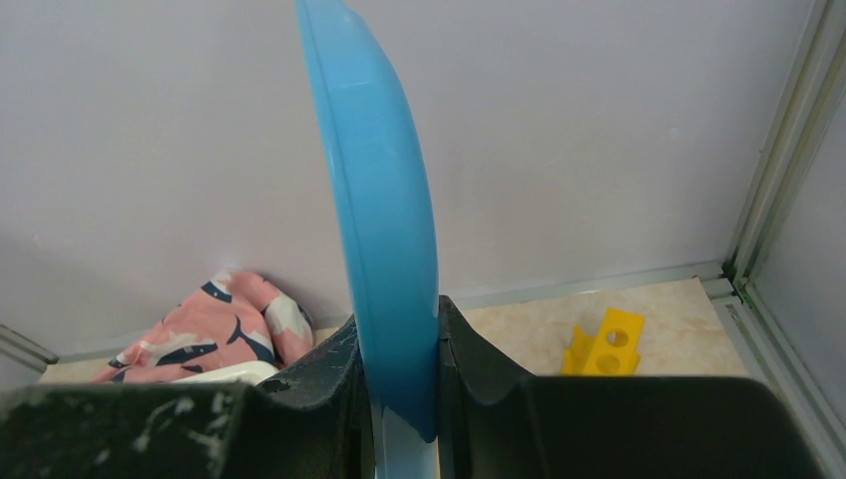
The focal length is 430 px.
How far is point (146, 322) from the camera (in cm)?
73.6
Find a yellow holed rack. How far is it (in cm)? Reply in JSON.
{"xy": [604, 354], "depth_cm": 44.0}
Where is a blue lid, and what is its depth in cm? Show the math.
Pixel: (368, 134)
Endpoints: (339, 225), (430, 208)
Size in pixels = √((430 − 339)² + (225 − 208)²) = 93 px
Real size ≈ 1.9 cm
Distance = focal length × real size ÷ size in pixels = 430 × 1.9 ÷ 93 = 8.8 cm
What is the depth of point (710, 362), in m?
0.493
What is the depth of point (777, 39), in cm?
39.4
